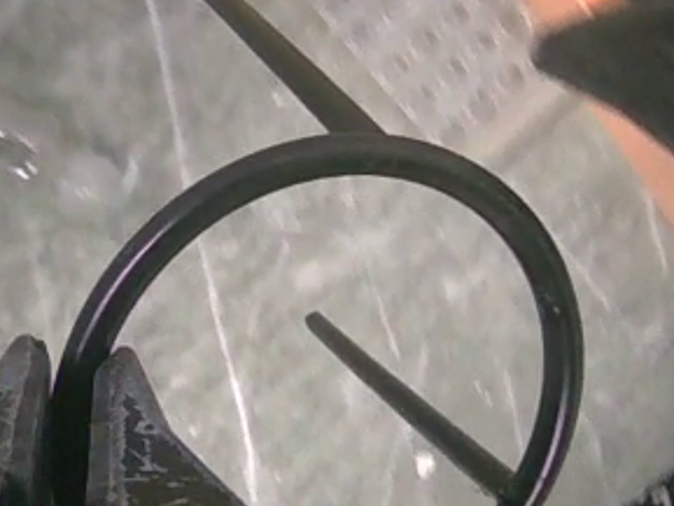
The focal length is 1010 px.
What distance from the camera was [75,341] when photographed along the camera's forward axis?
0.412 feet

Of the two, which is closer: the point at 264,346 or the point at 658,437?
the point at 264,346

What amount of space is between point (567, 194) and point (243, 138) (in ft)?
0.519

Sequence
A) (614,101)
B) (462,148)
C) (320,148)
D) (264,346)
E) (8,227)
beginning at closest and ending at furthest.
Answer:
(320,148) < (614,101) < (8,227) < (264,346) < (462,148)

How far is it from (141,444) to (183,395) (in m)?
0.360

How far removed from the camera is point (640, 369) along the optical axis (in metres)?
0.515

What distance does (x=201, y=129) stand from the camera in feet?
1.515

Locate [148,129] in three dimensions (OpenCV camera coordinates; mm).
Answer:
(-87, -57, 455)

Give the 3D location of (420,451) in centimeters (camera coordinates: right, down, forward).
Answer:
(3.6, 9.1, 48.2)

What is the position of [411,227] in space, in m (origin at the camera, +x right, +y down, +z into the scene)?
(0.032, -0.012, 0.487)

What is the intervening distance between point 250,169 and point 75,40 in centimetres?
34.8

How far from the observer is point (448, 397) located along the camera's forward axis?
488 mm

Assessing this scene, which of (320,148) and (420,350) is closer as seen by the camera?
(320,148)

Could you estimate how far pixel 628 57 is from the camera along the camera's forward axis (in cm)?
26.2

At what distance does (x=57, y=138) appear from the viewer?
0.442 metres

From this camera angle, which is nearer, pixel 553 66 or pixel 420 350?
pixel 553 66

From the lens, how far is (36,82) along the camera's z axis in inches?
17.37

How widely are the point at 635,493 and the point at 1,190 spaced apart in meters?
0.328

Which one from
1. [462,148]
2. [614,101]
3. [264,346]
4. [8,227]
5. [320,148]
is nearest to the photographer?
[320,148]

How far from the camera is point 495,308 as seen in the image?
1.631 feet

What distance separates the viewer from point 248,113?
469 millimetres

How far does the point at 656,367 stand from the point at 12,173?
31.6cm

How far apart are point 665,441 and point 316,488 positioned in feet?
0.558
